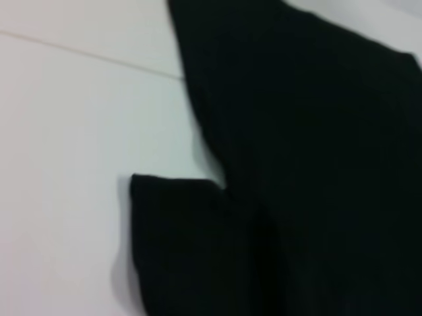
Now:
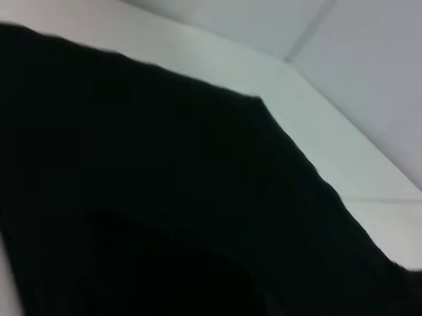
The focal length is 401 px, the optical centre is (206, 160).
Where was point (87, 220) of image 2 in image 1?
[279, 124]
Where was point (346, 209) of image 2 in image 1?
out of view
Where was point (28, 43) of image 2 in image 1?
out of view
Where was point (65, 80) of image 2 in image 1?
[249, 17]
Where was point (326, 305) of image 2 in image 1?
out of view
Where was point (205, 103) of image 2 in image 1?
[364, 51]
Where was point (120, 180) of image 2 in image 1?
[299, 100]
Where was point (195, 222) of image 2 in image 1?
[362, 145]
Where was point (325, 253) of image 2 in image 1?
out of view
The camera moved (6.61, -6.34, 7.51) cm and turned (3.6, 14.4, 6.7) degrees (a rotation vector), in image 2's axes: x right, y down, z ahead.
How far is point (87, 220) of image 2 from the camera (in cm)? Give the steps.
Match in image 1: (279, 124)
Lens distortion: small
Corrected for the turn = (279, 124) rotated by (-3.6, -14.4, -6.7) degrees = (174, 147)
Parallax in x = 174 - 87 = 87 px
Pixels from centre = 174 - 206 = -32 px
Depth = (focal length * move right - pixels from centre * move ahead) / parallax = (401 * 6.61 - (-32) * 7.51) / 87 = (2650.61 - (-240.32)) / 87 = 2890.93 / 87 = 33.2 cm
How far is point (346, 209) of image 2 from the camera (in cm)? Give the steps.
Match in image 1: out of view, so can't triangulate
Depth by eye: about 59.4 cm
